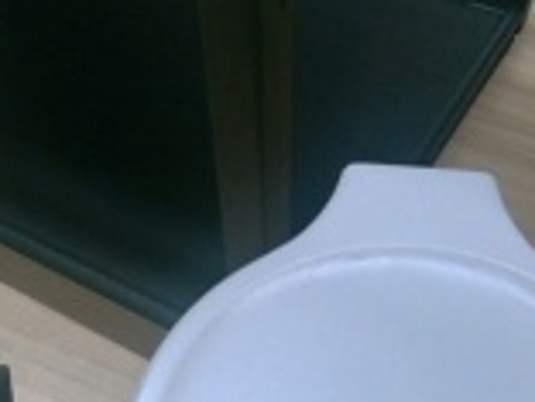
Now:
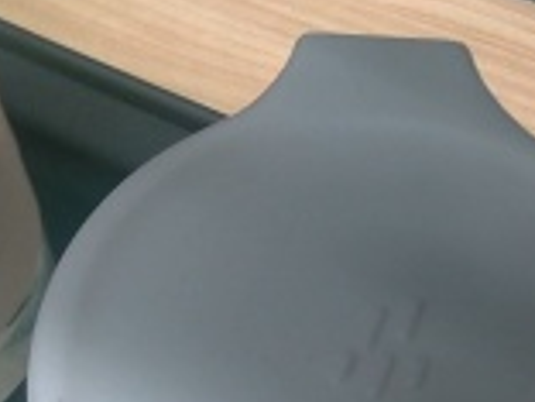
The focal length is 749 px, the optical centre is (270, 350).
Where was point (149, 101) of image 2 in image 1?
out of view
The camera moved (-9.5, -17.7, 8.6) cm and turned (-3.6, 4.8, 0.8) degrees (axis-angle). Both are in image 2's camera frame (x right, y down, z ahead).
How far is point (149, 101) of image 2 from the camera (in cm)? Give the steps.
In image 1: out of view, so can't triangulate
Estimated depth ≈ 25.4 cm
